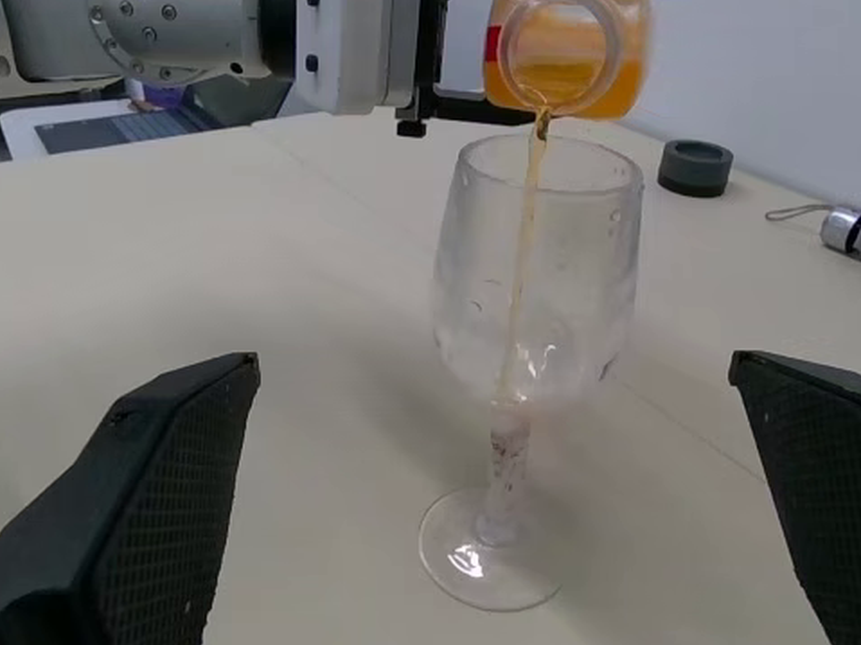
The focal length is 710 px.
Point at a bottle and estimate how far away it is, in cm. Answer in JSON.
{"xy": [567, 42], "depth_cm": 23.8}
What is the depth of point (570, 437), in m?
0.378
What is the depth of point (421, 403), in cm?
39.7
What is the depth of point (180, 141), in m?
0.746
